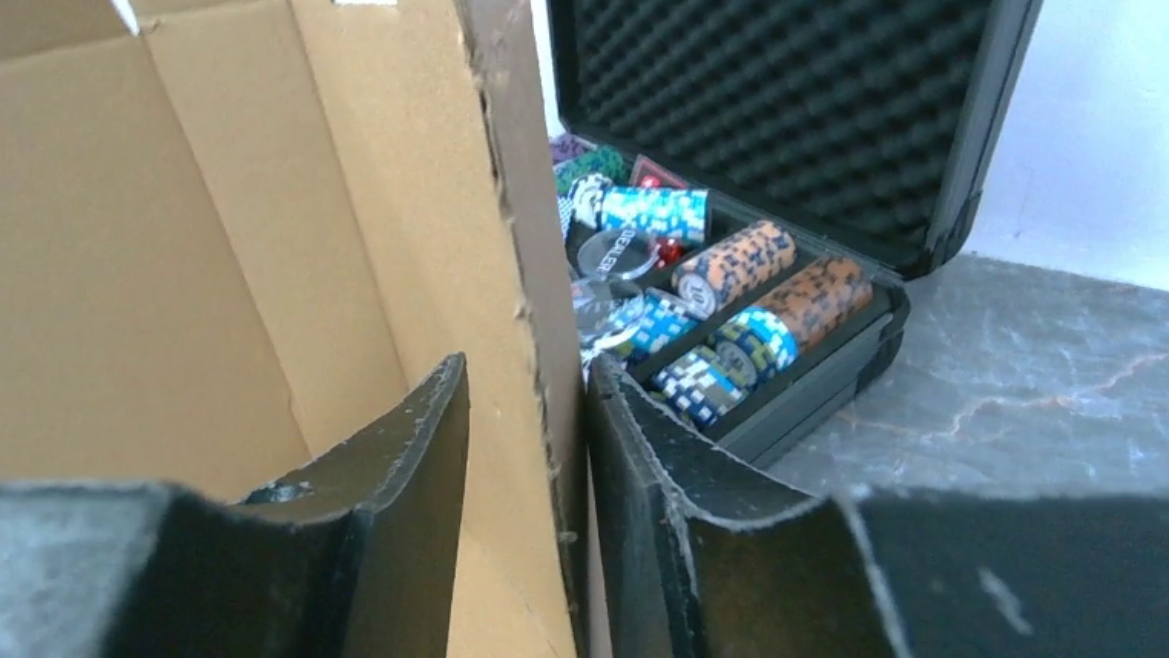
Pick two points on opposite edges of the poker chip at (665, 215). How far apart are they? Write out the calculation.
Actual size ≈ 7.0 cm
Edge pixels: (600, 212), (707, 218)
Size in the image = √((707 - 600)² + (218 - 212)²) = 107 px
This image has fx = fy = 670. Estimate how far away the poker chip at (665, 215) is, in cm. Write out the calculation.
Depth = focal length · actual size / size in the image = 670 · 7.0 / 107 = 43.8 cm
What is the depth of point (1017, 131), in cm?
42.5
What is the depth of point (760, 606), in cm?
5.0
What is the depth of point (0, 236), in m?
0.18
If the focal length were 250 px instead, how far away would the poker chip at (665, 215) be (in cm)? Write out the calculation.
Depth = focal length · actual size / size in the image = 250 · 7.0 / 107 = 16.4 cm
